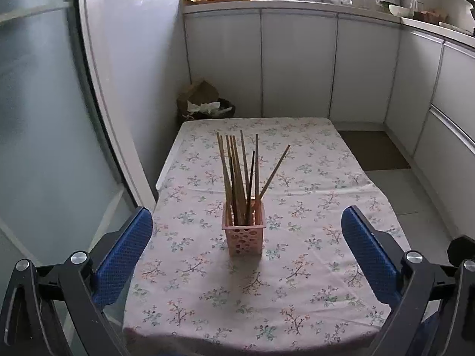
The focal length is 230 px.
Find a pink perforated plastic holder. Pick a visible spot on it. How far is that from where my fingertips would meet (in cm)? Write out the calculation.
Where the fingertips would meet: pixel (248, 205), depth ≈ 13.1 cm
Pink perforated plastic holder: pixel (245, 241), depth ≈ 41.1 cm
Forward = object depth - fingertip depth = 41.1 - 13.1 = 28.0 cm
Right of the fingertips ≈ -0.6 cm
Down from the fingertips ≈ 14.5 cm
Distance = √(forward² + right² + down²) = √(28.0² + (-0.6)² + 14.5²) = 31.5 cm
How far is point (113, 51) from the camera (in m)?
0.531
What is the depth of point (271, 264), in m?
0.418
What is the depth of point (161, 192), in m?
0.595
